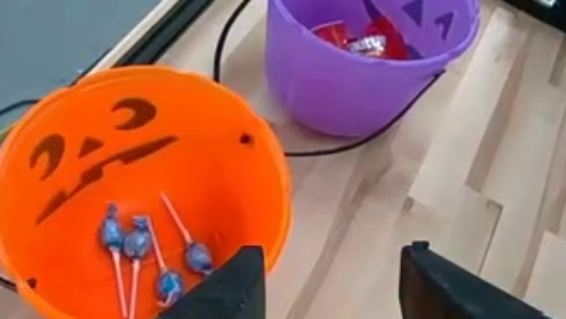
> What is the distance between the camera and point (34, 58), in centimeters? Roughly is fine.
Estimated at 153 cm.
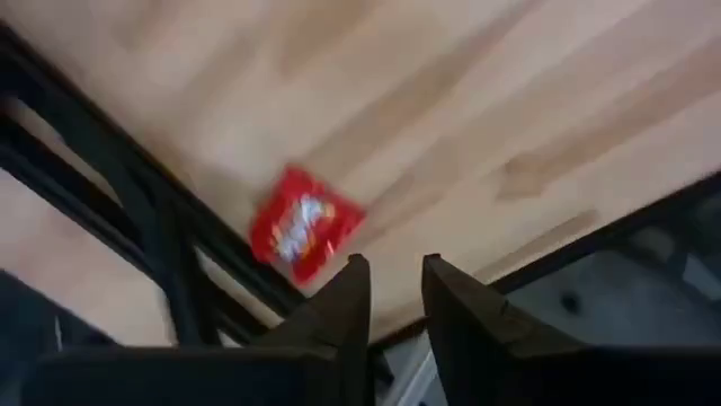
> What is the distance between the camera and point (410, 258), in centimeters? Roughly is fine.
Estimated at 31 cm.
